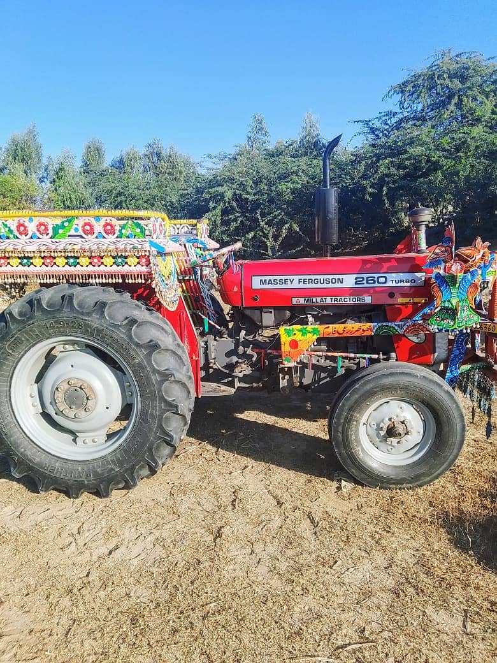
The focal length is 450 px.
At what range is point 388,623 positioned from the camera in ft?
6.51

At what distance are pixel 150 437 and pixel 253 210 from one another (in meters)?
13.4

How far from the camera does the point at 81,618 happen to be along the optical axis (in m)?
2.06

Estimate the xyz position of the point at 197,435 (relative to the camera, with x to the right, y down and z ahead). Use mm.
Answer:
(-447, 908, 3953)

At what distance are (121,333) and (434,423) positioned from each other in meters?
2.10

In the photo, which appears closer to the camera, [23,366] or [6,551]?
[6,551]

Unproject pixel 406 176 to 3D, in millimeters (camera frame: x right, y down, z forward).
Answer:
(4628, -4553, 13312)

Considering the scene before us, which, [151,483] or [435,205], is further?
[435,205]

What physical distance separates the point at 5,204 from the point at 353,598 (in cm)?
2144

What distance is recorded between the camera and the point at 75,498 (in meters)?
3.03

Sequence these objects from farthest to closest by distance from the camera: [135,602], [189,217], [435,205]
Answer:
[189,217] > [435,205] > [135,602]

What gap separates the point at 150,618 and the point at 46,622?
1.55 feet

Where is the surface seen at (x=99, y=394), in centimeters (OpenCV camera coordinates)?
(-101, 42, 306)

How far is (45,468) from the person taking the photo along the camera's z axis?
9.83ft

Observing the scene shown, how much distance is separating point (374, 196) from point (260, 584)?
1317 centimetres

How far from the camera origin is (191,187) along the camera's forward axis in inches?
703

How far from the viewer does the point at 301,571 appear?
233 centimetres

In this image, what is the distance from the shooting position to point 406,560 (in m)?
2.38

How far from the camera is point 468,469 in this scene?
127 inches

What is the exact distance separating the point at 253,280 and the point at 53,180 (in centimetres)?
2357

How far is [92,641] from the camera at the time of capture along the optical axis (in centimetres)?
193

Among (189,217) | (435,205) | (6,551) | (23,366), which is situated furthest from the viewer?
(189,217)

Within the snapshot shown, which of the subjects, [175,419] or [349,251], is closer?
[175,419]
